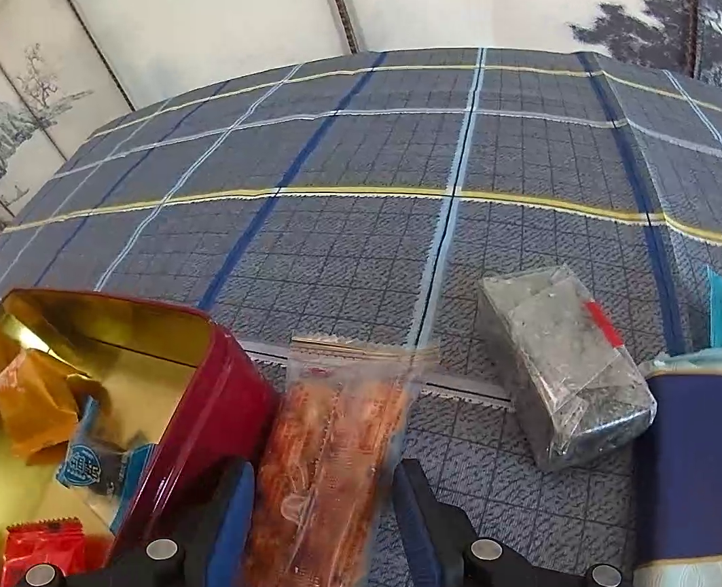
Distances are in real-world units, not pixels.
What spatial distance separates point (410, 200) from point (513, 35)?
45.1 cm

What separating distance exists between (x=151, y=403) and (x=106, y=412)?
2.9 centimetres

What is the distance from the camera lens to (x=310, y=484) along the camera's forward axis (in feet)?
0.37

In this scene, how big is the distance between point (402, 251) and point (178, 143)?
11.78 inches

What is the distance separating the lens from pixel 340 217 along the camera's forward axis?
0.22 metres

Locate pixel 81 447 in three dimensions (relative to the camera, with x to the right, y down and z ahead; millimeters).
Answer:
(-104, 54, 123)

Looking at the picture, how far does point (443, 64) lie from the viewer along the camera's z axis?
1.177 feet

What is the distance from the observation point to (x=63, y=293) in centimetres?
15.4

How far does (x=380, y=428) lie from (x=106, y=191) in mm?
369

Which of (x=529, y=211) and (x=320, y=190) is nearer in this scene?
(x=529, y=211)

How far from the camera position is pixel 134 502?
0.08 metres

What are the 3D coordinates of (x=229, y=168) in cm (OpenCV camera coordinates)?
(-9.5, -9.6, 29.3)

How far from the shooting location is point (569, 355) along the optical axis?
0.11 metres

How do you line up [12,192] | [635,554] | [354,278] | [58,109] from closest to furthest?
[635,554] < [354,278] < [58,109] < [12,192]

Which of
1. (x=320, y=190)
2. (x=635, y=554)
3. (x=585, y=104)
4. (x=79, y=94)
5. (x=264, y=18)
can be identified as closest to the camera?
(x=635, y=554)

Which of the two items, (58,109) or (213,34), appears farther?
(58,109)

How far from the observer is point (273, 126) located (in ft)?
1.07

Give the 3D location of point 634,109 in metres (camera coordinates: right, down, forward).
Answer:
(0.213, -0.152, 0.252)

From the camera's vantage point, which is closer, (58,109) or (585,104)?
(585,104)

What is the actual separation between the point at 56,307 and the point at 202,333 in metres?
0.11

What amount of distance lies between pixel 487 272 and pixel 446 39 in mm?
507

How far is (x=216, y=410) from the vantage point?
107mm

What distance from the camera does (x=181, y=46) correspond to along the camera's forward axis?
23.93 inches
